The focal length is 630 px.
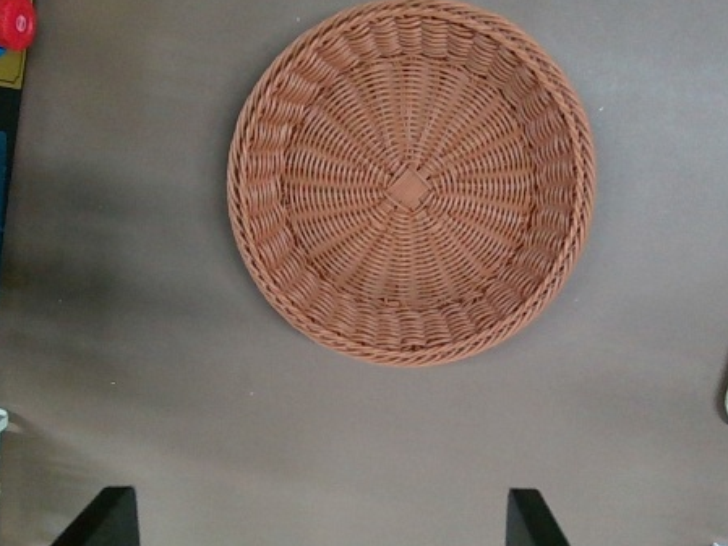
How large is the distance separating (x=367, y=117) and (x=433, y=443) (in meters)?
0.317

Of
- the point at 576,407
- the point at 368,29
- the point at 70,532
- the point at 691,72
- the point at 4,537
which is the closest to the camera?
the point at 70,532

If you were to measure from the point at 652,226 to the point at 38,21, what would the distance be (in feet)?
1.833

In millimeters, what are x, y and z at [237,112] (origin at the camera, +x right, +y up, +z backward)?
(-109, 138, -550)

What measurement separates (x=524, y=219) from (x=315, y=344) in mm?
224

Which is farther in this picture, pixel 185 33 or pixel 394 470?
pixel 394 470

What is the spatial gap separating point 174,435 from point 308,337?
0.174 m

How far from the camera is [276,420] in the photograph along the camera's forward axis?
616mm

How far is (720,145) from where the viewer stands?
542mm

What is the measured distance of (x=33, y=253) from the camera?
0.584 meters

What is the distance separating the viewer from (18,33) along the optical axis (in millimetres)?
471

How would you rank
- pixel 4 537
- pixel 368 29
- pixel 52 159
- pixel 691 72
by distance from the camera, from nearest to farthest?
pixel 368 29
pixel 691 72
pixel 52 159
pixel 4 537

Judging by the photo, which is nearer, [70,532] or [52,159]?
[70,532]

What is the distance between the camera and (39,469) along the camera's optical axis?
2.090 ft

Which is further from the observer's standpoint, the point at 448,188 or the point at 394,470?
the point at 394,470

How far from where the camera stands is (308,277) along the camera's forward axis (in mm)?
559

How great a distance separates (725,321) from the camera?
578 millimetres

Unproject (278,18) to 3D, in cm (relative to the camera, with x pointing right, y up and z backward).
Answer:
(-7.1, 21.1, -53.1)

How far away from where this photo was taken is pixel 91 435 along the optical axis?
62.6 cm

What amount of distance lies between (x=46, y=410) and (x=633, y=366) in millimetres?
575

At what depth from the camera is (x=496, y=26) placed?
0.475m

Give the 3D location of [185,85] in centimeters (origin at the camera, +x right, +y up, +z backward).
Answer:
(-15.2, 16.1, -54.6)

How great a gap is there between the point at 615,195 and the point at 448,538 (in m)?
0.381
